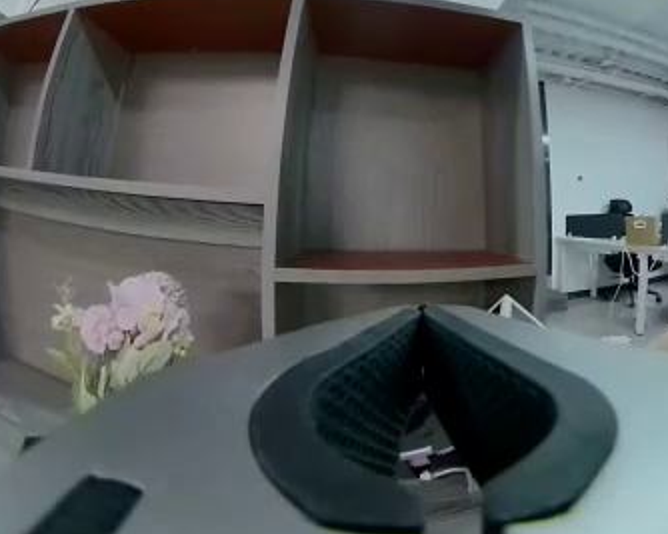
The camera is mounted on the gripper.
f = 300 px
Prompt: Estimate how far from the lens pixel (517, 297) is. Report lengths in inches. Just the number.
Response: 11.7

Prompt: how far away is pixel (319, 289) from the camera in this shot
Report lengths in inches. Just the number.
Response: 16.0

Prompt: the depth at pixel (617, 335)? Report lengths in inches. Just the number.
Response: 70.8

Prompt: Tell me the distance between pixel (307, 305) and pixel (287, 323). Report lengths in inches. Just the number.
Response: 3.6

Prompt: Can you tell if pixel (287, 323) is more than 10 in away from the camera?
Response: yes

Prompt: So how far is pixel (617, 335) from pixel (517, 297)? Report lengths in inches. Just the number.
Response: 100.2

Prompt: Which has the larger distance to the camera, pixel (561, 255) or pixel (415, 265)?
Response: pixel (561, 255)

